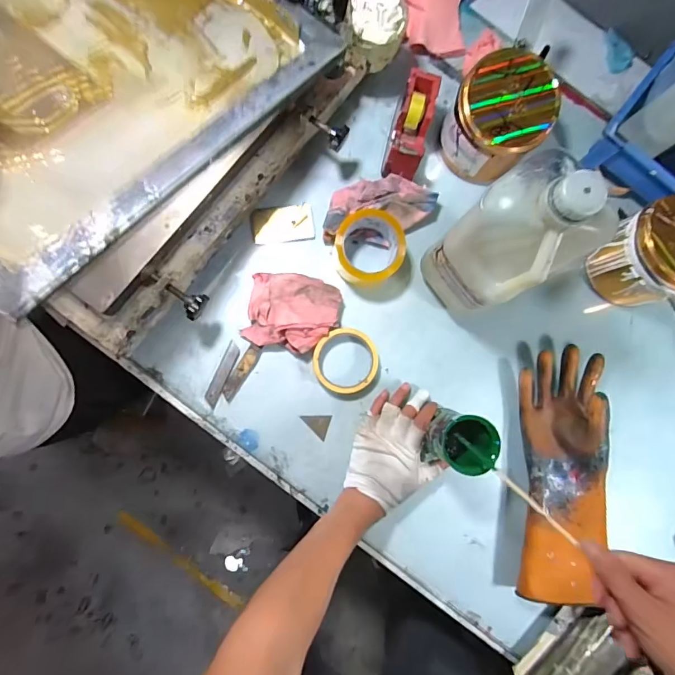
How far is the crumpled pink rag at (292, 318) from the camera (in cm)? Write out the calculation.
Edge pixels: (248, 303), (339, 324)
Actual span ≈ 13.6 cm
Span in the image = sqrt((339 - 248)^2 + (324 - 303)^2) = 93 px
Focal length ≈ 420 px
Depth = focal length * actual span / span in the image = 420 * 13.6 / 93 = 61.4 cm
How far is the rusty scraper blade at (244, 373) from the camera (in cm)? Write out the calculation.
Edge pixels: (258, 347), (224, 397)
Actual span ≈ 8.8 cm
Span in the image = sqrt((258 - 224)^2 + (397 - 347)^2) = 60 px
Depth = focal length * actual span / span in the image = 420 * 8.8 / 60 = 61.6 cm
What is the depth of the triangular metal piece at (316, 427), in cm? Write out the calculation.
Edge pixels: (299, 417), (331, 417)
Actual span ≈ 4.7 cm
Span in the image = 331 - 299 = 32 px
Depth = focal length * actual span / span in the image = 420 * 4.7 / 32 = 61.7 cm
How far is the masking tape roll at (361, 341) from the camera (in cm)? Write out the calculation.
Edge pixels: (345, 327), (345, 397)
Actual span ≈ 10.2 cm
Span in the image = 397 - 327 = 70 px
Depth = focal length * actual span / span in the image = 420 * 10.2 / 70 = 61.2 cm
